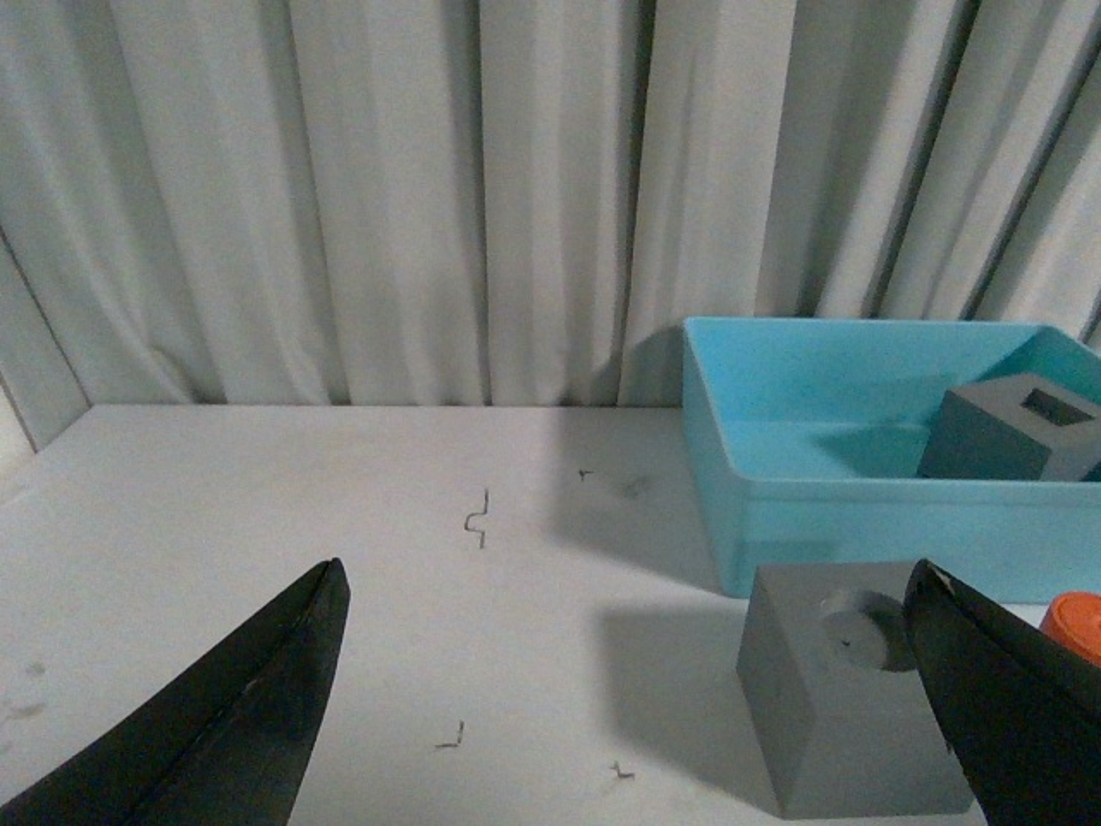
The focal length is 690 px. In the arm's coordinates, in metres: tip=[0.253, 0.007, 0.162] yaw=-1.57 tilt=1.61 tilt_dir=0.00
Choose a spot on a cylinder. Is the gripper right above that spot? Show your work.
Cylinder: at (1077, 625)
Spot straight below the gripper: below the picture
Error right in the picture ≈ 0.246 m
Error up in the picture ≈ 0.160 m
Picture right, in the arm's axes = (cos(yaw), sin(yaw)) = (cos(-1.57), sin(-1.57)) = (0.001, -1.000)
Picture up, in the arm's axes = (-sin(yaw), cos(yaw)) = (1.000, 0.001)
Move = error right × picture right + error up × picture up = 0.246 × (0.001, -1.000) + 0.160 × (1.000, 0.001) = (0.160, -0.246) m
New position = tip + move = (0.253, 0.007) + (0.160, -0.246) = (0.413, -0.239) m
Distance to move = √(0.160² + (-0.246)²) = 0.293 m
Lined up (within 0.02 m)? 0.293 ≥ 0.02, so no
